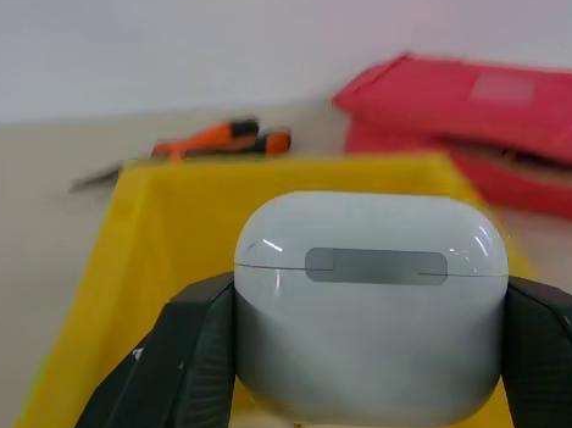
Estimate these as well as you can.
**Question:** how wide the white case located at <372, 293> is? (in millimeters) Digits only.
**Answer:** 49

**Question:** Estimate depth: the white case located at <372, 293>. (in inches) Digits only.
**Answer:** 3.3

